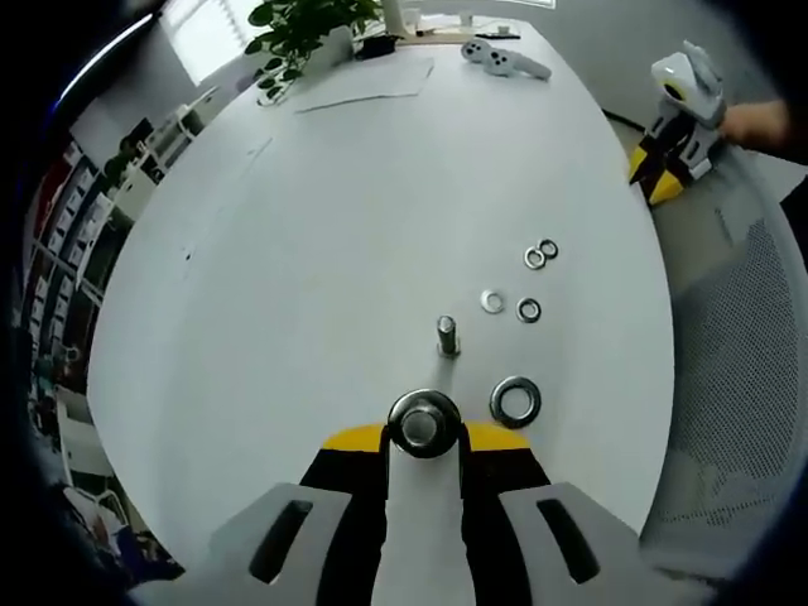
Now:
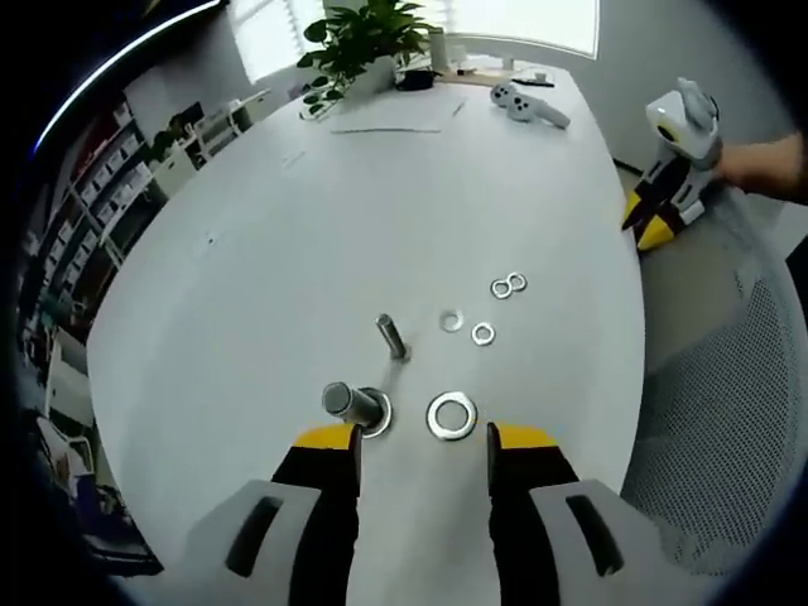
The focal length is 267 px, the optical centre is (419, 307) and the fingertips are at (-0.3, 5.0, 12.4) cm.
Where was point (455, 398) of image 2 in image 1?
[516, 383]
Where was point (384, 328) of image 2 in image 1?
[444, 332]
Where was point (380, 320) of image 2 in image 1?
[441, 324]
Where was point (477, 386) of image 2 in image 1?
[535, 368]
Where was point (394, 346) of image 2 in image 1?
[446, 343]
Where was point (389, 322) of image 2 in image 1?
[452, 325]
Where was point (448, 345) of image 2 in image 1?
[495, 327]
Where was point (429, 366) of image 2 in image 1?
[481, 354]
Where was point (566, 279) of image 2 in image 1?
[592, 240]
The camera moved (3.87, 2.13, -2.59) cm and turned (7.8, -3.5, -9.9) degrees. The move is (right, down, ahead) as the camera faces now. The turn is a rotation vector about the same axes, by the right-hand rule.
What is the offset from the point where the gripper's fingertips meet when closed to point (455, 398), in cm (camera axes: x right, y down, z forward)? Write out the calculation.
Match in image 1: (516, 383)
Lens distortion: small
Corrected for the turn = (516, 383) rotated by (-7.8, 3.5, 9.9) degrees = (522, 445)
Disparity in x = 522 − 455 = 67 px
Pixels from centre = 522 − 419 = 103 px
Depth = (focal length × move right − pixels from centre × move ahead) ÷ disparity = (267 × 3.87 − 103 × (-2.59)) ÷ 67 = (1033.29 − (-266.77)) ÷ 67 = 1300.06 ÷ 67 = 19.4 cm
Right of the camera ≈ 2.7 cm
Down from the camera ≈ 6.9 cm
From the fingertips = (right, down, depth) − fingertips = (2.7, 6.9, 19.4) − (-0.3, 5.0, 12.4) = (3.0, 1.9, 7.0) cm
Between the fingers? no
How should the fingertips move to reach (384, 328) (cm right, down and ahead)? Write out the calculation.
Match in image 1: (444, 332)
Lens distortion: small
Corrected for the turn = (444, 332) rotated by (-7.8, 3.5, 9.9) degrees = (453, 375)
Disparity in x = 453 − 384 = 69 px
Pixels from centre = 453 − 419 = 34 px
Depth = (focal length × move right − pixels from centre × move ahead) ÷ disparity = (267 × 3.87 − 34 × (-2.59)) ÷ 69 = (1033.29 − (-88.06)) ÷ 69 = 1121.35 ÷ 69 = 16.3 cm
Right of the camera = (x − centre x) × depth ÷ focal length = (384 − 419) × 16.3 ÷ 267 = -2.1 cm
Down from the camera = (y − centre y) × depth ÷ focal length = (328 − 307) × 16.3 ÷ 267 = 1.3 cm
From the fingertips = (right, down, depth) − fingertips = (-2.1, 1.3, 16.3) − (-0.3, 5.0, 12.4) = (-1.8, -3.7, 3.9) cm
Between the fingers? no
